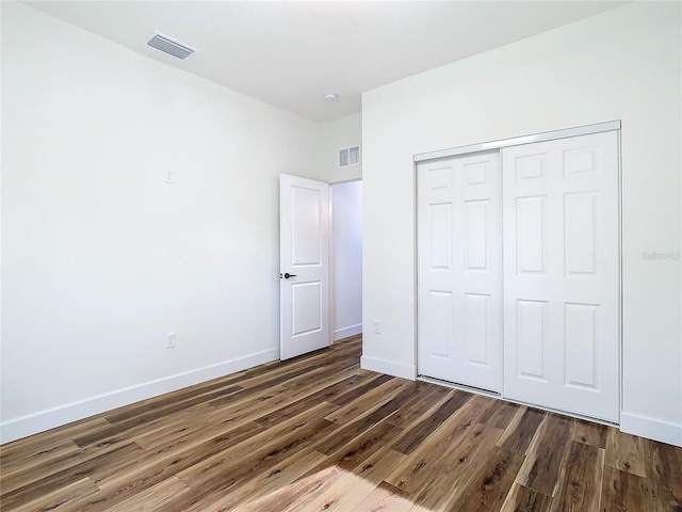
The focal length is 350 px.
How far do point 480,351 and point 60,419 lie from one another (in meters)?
3.35

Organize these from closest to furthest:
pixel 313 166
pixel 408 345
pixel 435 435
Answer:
1. pixel 435 435
2. pixel 408 345
3. pixel 313 166

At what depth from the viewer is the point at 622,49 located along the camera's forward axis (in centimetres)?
243

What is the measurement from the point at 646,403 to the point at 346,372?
238 cm

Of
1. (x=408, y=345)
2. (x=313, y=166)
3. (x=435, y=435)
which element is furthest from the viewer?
(x=313, y=166)

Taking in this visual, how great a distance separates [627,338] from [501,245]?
1.06 m

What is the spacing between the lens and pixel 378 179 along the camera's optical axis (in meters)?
3.67

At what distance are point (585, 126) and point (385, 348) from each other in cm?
255

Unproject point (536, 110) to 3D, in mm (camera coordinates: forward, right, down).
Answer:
(2773, 1543, -1148)

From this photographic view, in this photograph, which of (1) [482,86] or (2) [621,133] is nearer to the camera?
(2) [621,133]

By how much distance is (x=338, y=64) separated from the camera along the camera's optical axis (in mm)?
3184

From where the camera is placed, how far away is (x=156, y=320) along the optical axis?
3.11 metres

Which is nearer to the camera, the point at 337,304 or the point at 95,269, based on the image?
the point at 95,269

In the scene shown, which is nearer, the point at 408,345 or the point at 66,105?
the point at 66,105

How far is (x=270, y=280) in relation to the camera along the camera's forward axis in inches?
162

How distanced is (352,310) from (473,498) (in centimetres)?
354

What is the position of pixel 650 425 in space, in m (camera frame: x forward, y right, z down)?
(2.31, 2.04, 1.11)

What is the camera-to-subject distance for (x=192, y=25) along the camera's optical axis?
2.63m

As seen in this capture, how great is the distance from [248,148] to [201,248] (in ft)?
4.08

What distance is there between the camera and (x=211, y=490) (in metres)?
1.85

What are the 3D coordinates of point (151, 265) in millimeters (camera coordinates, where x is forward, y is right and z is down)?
(3082, -1658, 79)

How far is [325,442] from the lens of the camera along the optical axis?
2.31m

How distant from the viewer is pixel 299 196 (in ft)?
14.1
